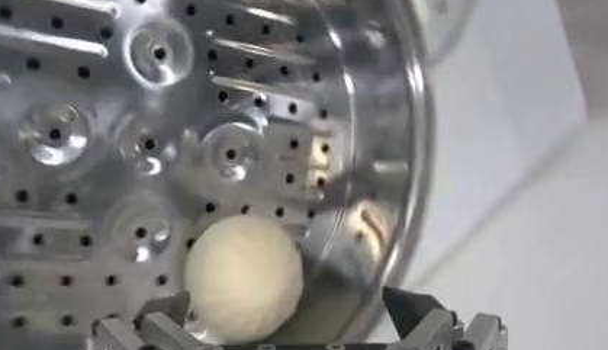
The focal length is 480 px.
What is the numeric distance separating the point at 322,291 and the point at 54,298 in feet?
0.53

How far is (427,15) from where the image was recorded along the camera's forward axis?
0.56 m

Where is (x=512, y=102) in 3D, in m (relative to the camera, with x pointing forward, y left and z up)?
(0.636, -0.266, 0.092)

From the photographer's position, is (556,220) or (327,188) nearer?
(327,188)

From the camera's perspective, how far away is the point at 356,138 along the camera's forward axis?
1.061 ft

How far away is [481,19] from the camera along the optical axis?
60.1 cm

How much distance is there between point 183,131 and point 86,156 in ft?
0.19

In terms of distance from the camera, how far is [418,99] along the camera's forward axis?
0.28m

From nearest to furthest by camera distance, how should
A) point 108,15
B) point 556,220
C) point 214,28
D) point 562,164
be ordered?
point 108,15
point 214,28
point 556,220
point 562,164

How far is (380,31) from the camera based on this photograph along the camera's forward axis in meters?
0.29

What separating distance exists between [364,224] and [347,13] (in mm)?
133

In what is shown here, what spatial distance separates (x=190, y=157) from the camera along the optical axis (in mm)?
285

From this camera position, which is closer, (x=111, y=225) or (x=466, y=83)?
(x=111, y=225)

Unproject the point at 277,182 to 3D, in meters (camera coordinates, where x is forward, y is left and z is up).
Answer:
(0.314, 0.018, -0.005)

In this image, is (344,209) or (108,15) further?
(344,209)

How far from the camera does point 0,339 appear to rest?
0.781ft

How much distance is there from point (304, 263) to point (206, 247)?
79 mm

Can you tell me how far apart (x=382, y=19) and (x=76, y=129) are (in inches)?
7.17

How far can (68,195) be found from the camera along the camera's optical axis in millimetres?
253

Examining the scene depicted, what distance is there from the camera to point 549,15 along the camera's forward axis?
66.1 centimetres

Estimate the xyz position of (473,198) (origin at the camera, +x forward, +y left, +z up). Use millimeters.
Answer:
(610, -209, -29)

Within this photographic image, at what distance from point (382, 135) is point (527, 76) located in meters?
0.43

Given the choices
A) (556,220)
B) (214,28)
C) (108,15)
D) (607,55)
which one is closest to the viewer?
(108,15)
